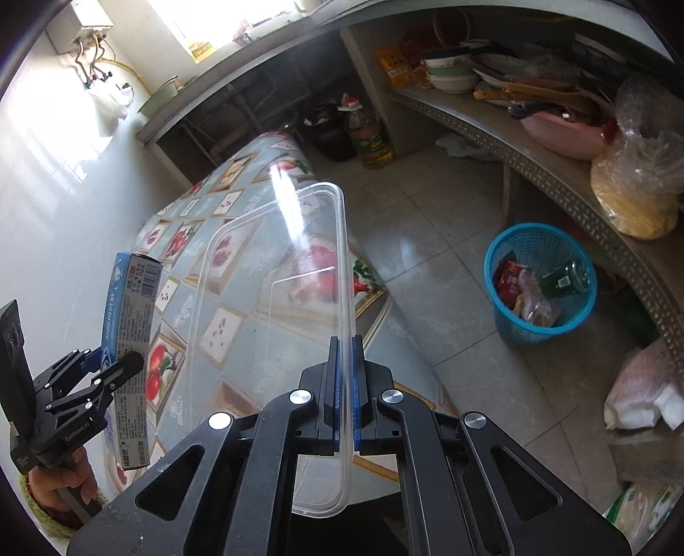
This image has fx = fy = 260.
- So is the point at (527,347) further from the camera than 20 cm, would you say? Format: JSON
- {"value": true}
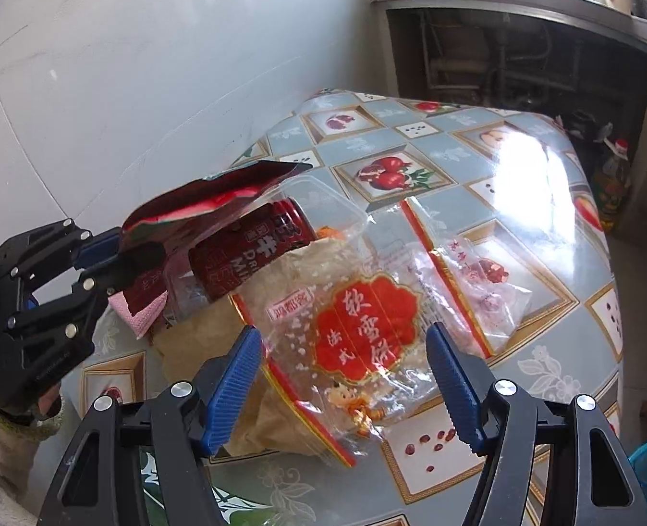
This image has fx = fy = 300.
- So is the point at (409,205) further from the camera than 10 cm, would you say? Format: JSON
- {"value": true}
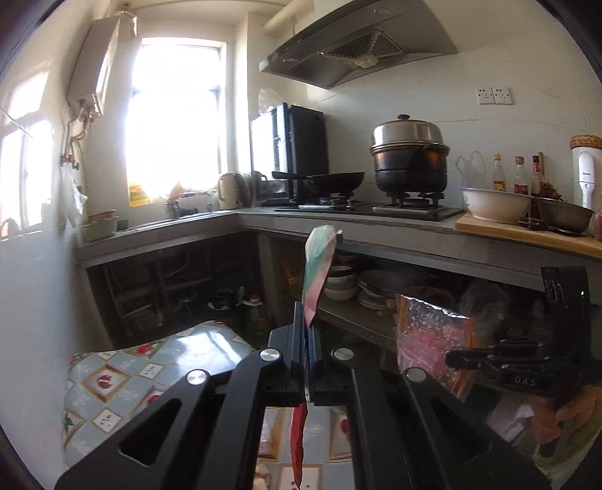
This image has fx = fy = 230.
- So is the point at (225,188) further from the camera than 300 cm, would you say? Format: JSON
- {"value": false}
